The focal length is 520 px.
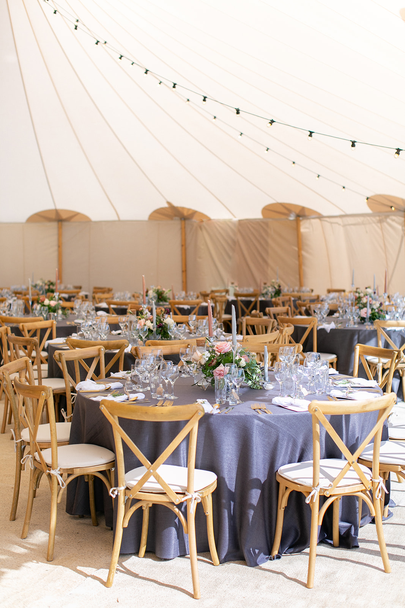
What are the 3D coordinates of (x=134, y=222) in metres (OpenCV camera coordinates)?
(-1.93, -2.32, 14.88)

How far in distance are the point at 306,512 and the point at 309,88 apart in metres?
6.24

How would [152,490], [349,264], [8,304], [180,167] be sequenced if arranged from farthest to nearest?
1. [349,264]
2. [180,167]
3. [8,304]
4. [152,490]

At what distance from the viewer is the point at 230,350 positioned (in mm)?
3258

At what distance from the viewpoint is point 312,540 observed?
8.44 feet

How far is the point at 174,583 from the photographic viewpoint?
8.66 ft

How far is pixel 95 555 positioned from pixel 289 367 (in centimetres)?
155

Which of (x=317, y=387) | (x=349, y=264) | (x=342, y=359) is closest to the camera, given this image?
(x=317, y=387)

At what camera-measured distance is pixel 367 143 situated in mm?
8039

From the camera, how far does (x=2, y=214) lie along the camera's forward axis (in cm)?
1392

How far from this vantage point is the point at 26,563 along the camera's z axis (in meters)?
2.85

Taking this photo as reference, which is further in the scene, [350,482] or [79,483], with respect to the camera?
[79,483]

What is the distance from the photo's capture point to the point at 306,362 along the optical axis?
3.34 meters

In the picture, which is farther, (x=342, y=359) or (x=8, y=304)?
(x=8, y=304)

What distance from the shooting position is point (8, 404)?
523 centimetres

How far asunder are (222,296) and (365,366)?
7161mm

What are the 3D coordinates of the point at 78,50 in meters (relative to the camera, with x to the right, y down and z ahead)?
(-1.98, -4.06, 8.38)

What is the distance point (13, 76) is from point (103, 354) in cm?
669

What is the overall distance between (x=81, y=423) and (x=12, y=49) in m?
7.22

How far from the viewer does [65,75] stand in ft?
29.2

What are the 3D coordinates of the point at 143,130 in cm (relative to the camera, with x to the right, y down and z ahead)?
(-113, -334, 1008)

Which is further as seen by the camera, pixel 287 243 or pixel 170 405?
pixel 287 243

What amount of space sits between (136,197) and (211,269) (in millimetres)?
3163
